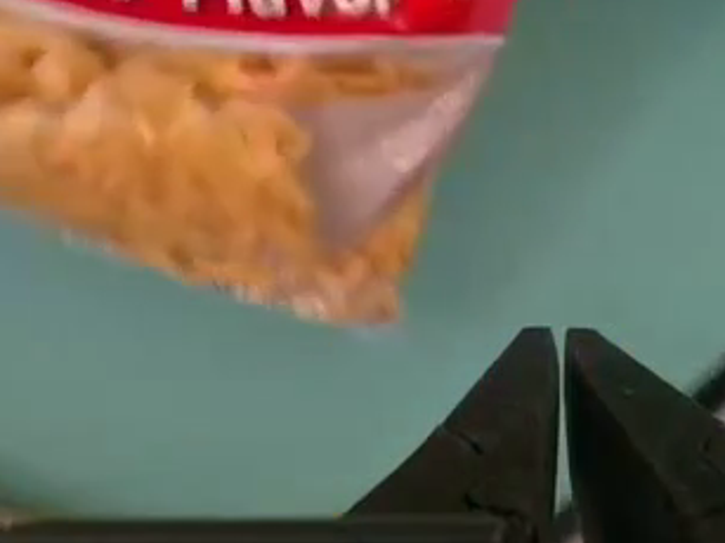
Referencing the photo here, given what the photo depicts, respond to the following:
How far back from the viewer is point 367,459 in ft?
0.588

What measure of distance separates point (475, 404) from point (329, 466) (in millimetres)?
106

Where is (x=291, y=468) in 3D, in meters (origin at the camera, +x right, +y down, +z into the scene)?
(-0.015, 0.044, 0.177)

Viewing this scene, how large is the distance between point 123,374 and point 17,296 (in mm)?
24

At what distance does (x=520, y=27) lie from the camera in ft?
0.435

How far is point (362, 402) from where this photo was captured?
17.1cm

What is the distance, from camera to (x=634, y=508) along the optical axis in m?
0.068

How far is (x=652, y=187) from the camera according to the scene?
0.500 feet

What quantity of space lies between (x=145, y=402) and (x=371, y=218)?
71mm

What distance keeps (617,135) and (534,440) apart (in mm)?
93

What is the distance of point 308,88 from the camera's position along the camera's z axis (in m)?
0.106

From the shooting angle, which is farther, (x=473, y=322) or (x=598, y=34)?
(x=473, y=322)

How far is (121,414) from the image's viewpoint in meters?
0.163

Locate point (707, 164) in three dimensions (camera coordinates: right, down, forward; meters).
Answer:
(0.073, -0.023, 0.152)

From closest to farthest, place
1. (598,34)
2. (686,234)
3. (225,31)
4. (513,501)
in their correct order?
(513,501) < (225,31) < (598,34) < (686,234)

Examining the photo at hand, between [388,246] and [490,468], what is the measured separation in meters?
0.059

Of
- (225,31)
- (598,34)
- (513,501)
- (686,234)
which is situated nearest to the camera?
(513,501)

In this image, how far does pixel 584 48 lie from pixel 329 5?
57 millimetres

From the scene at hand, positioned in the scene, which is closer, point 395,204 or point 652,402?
point 652,402

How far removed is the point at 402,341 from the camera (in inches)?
6.46

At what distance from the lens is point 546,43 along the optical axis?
0.135 metres

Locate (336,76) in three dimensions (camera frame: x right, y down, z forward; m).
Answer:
(-0.003, -0.027, 0.107)

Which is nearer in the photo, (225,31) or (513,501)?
(513,501)
